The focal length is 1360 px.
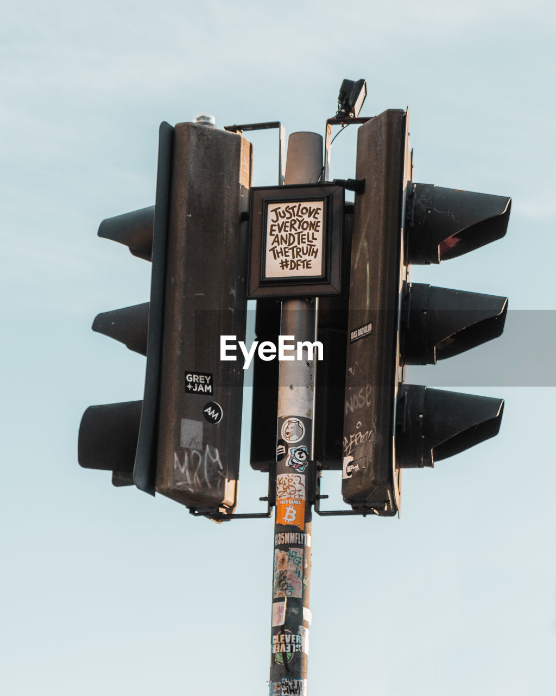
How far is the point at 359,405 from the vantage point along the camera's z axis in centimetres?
1016

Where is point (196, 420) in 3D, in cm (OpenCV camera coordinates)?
(-64, 56, 1055)

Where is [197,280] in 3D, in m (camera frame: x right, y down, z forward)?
(-0.64, -0.54, 10.80)

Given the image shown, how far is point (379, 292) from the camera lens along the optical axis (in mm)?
10219

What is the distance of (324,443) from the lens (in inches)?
423

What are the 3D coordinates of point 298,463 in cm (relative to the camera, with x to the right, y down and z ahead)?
(15, 87, 1030)

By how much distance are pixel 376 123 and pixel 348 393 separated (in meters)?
2.16

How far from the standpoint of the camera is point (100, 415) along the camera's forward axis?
10.6 m

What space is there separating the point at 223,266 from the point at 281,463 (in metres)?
1.69

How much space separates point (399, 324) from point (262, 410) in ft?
5.23

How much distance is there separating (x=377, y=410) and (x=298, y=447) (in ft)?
2.45

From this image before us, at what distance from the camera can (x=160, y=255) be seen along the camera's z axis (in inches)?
428

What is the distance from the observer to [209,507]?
10.6 metres

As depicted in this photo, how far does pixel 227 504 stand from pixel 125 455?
0.88m

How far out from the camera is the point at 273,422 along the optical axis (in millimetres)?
11086

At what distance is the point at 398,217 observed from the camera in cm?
1034

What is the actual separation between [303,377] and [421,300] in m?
1.15

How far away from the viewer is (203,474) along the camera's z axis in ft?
34.3
